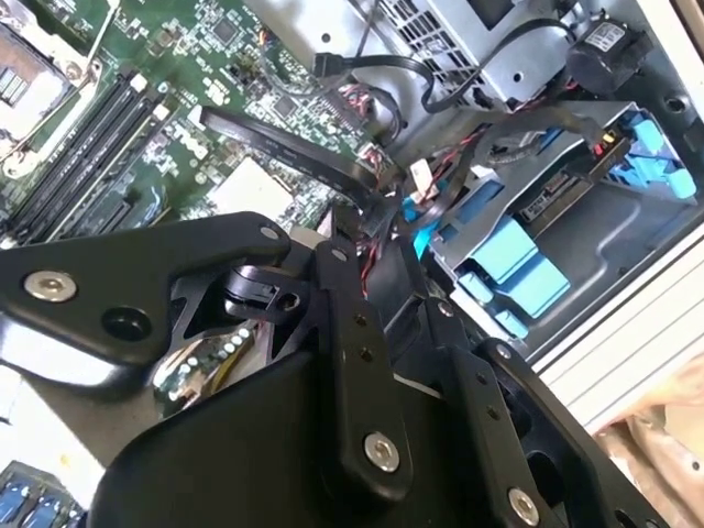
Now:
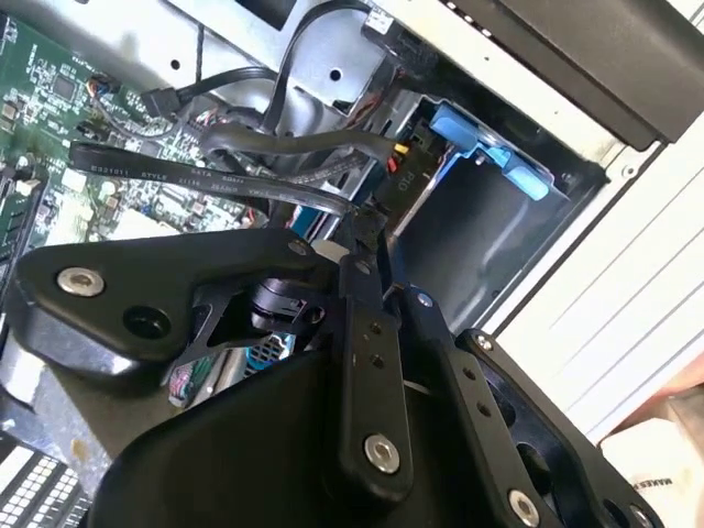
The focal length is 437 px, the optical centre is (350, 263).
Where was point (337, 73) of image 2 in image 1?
[518, 76]
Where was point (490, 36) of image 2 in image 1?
out of view
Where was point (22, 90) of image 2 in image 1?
[183, 22]
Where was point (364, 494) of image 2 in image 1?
on the gripper
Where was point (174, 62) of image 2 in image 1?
[325, 35]
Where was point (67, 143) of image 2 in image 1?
[208, 82]
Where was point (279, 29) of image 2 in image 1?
[490, 29]
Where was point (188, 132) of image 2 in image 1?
[327, 99]
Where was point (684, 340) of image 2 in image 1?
[655, 365]
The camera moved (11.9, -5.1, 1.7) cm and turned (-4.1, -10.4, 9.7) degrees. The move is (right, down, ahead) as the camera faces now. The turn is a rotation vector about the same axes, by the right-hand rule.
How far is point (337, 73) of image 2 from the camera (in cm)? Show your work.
Same point in image 1: (518, 76)
Lens distortion: small
Without the rotation = (518, 76) rotated by (4.1, 10.4, -9.7) degrees = (583, -17)
Disparity in x = 583 - 337 = 246 px
Pixels from centre = 583 - 350 = 233 px
Depth = (focal length * move right - pixels from centre * move ahead) / disparity = (437 * 11.9 - 233 * 1.7) / 246 = (5200.3 - 396.1) / 246 = 4804.2 / 246 = 19.5 cm
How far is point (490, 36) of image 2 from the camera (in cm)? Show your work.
Same point in image 1: out of view, so can't triangulate
Estimated depth ≈ 12.5 cm
